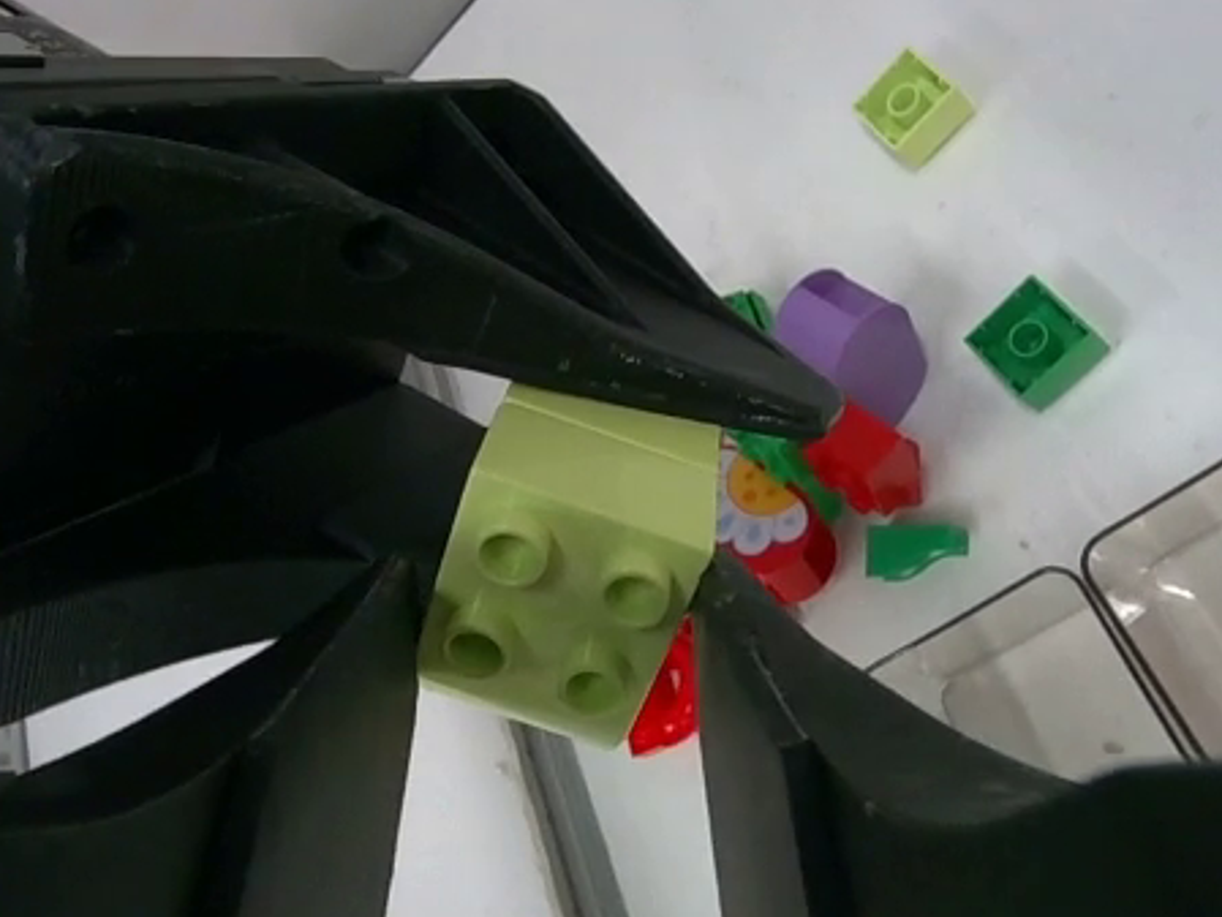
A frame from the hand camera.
To centre the green brick near (1035, 344) in the photo, should the green brick near (1035, 344) be slid right or left, as seen from the camera? Format: JSON -> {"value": "left"}
Slicing the image top to bottom at a point between the purple round lego near (842, 330) and the lime-green studded brick near (581, 542), would the purple round lego near (842, 330) be in the right or left half? Format: JSON -> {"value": "right"}
Reading the photo left to right like a line of English text, do you come to the purple round lego near (842, 330) after or before the photo's centre? Format: JSON -> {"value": "after"}
Would denying that the green brick near (1035, 344) is to the left of the lime-green studded brick near (581, 542) be a mistake? Format: JSON -> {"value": "no"}
If detections are sorted by top-left-origin y in descending order, which comes first, the lime-green studded brick near (581, 542) or the purple round lego near (842, 330)? Format: JSON -> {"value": "the lime-green studded brick"}
With a depth crop keeping only points farther than some threshold, which of the purple round lego near (842, 330) or the lime-green studded brick near (581, 542) could be kept while the other is removed? Format: JSON -> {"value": "the purple round lego"}
